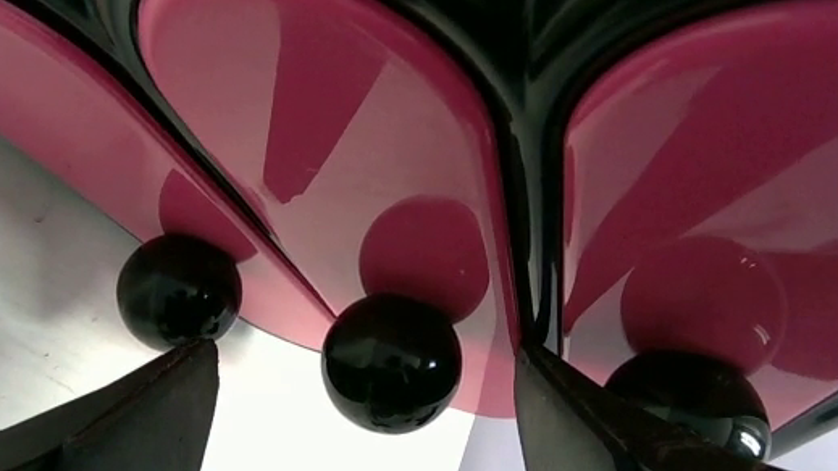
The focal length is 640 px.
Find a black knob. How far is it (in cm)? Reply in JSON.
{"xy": [391, 354], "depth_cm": 12.1}
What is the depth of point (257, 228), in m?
0.135
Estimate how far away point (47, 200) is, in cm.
15.8
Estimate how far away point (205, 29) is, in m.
0.074
